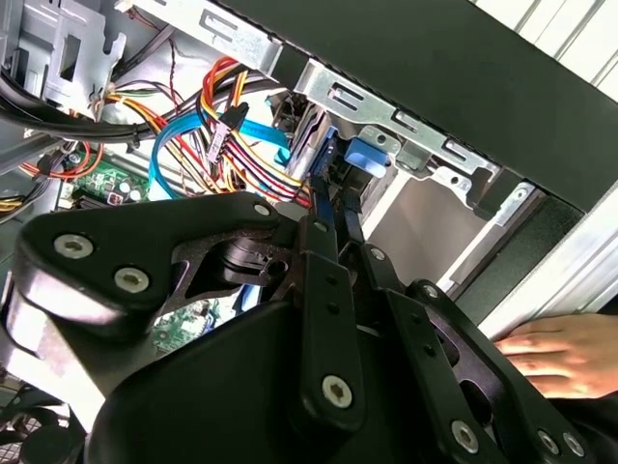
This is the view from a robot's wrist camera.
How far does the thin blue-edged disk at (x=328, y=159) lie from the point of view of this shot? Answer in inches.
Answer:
6 inches
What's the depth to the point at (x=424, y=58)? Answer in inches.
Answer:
5 inches
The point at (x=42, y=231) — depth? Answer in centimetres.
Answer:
7 centimetres
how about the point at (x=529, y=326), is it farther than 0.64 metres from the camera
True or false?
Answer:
false
